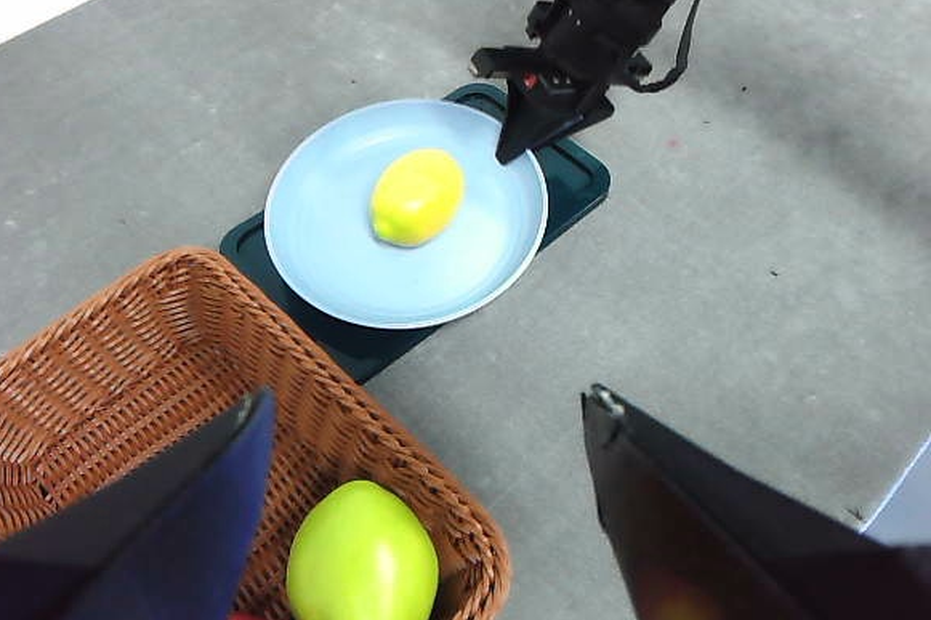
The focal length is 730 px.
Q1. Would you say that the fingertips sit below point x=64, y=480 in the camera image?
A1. no

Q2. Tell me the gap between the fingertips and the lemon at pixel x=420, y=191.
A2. ~37 centimetres

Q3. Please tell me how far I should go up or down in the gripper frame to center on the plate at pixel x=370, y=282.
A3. 12 centimetres down

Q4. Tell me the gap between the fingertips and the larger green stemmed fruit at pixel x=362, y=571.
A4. ~22 centimetres

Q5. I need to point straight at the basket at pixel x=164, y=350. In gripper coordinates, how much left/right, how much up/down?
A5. 17 centimetres to the left / 15 centimetres down

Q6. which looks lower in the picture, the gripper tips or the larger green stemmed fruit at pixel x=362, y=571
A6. the larger green stemmed fruit at pixel x=362, y=571

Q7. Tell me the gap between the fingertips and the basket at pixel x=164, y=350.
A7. ~39 centimetres

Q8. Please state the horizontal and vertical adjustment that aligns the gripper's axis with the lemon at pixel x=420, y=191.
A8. 1 centimetre to the left / 5 centimetres down

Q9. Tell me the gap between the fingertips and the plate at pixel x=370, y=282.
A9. ~38 centimetres

